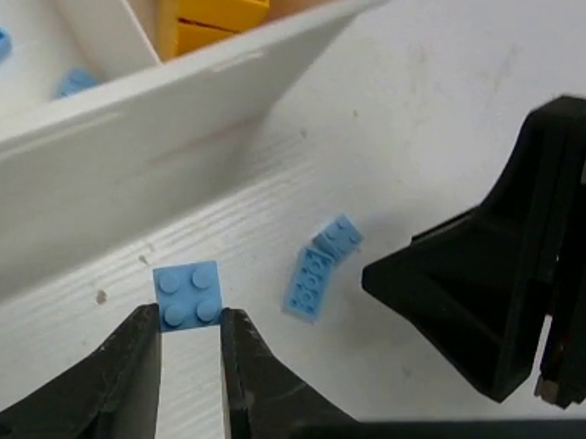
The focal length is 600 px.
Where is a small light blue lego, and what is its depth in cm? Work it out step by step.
Location: (190, 294)
Endpoints: (156, 301), (219, 292)
Size in the image = sqrt((219 - 156)**2 + (301 - 292)**2) = 64 px
Real size ~ 1.6 cm
Depth = focal length * real size / size in the image = 600 * 1.6 / 64 = 15.0 cm
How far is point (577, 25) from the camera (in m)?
0.37
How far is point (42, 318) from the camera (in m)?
0.24
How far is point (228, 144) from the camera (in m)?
0.29
